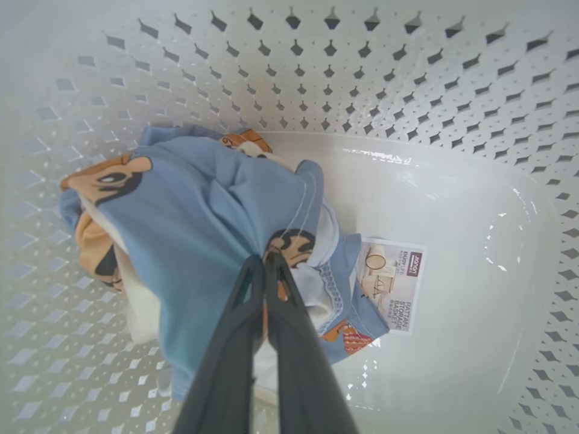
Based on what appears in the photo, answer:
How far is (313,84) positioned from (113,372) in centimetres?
18.1

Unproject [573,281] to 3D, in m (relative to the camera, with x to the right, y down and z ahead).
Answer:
(0.150, 0.034, 0.161)

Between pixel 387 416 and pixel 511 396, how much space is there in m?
0.073

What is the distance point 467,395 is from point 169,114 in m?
0.235

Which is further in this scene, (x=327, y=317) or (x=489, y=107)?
(x=327, y=317)

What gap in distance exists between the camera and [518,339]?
17.9cm

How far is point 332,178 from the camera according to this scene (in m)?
0.182

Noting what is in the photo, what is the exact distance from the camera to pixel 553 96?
100 mm

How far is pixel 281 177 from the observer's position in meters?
0.115

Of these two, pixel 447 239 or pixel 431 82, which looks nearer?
pixel 431 82

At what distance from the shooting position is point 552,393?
16.1 centimetres

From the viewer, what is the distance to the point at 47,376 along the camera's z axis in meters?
0.126

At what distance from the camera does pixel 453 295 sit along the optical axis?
0.610 ft

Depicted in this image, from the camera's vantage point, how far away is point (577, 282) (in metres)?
0.159

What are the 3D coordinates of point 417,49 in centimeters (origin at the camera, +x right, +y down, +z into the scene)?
(3.8, -5.0, 8.9)

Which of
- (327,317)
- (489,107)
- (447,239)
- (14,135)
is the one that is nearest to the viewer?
(14,135)

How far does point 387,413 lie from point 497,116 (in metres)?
0.182
